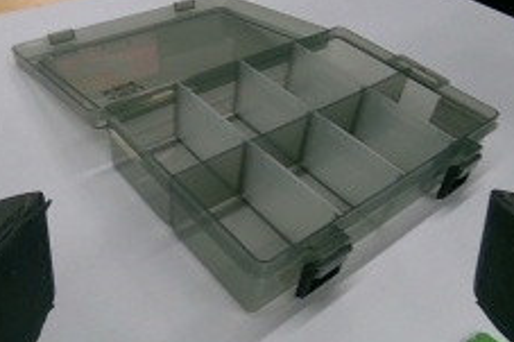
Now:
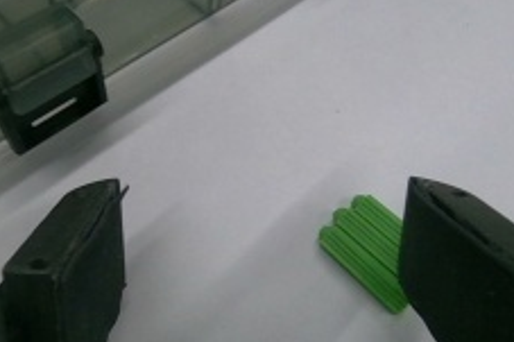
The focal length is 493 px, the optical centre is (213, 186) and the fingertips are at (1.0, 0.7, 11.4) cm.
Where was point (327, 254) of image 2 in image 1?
out of view
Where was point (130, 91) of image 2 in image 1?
[346, 268]
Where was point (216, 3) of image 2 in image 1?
[382, 221]
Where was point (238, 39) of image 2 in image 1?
[395, 240]
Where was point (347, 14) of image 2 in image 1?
[454, 228]
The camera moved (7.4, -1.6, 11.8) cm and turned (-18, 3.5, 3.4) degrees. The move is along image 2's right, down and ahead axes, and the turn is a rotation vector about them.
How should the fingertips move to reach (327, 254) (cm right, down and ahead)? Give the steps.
Match in image 1: out of view, so can't triangulate
Depth by eye: about 11.9 cm
Right of the camera = (x - centre x) * depth / focal length = (327 - 213) * 11.9 / 493 = 2.8 cm
Down from the camera = (y - centre y) * depth / focal length = (254 - 186) * 11.9 / 493 = 1.6 cm
Offset = (right, down, depth) - fingertips = (2.8, 1.6, 11.9) - (1.0, 0.7, 11.4) = (1.8, 0.9, 0.5) cm
Between the fingers? maybe
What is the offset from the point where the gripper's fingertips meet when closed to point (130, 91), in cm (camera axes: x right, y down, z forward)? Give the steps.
Match in image 1: (346, 268)
Lens distortion: small
With the camera's turn undone = (346, 268) rotated by (18, -3.5, -3.4) degrees = (314, 105)
Parallax in x = 314 - 130 = 184 px
Pixels from centre = 314 - 213 = 101 px
Depth = (focal length * move right - pixels from centre * move ahead) / parallax = (493 * 7.4 - 101 * 11.8) / 184 = (3648.2 - 1191.8) / 184 = 2456.4 / 184 = 13.3 cm
Right of the camera = (x - centre x) * depth / focal length = (130 - 213) * 13.3 / 493 = -2.2 cm
Down from the camera = (y - centre y) * depth / focal length = (91 - 186) * 13.3 / 493 = -2.6 cm
Offset = (right, down, depth) - fingertips = (-2.2, -2.6, 13.3) - (1.0, 0.7, 11.4) = (-3.2, -3.3, 1.9) cm
Between the fingers? no
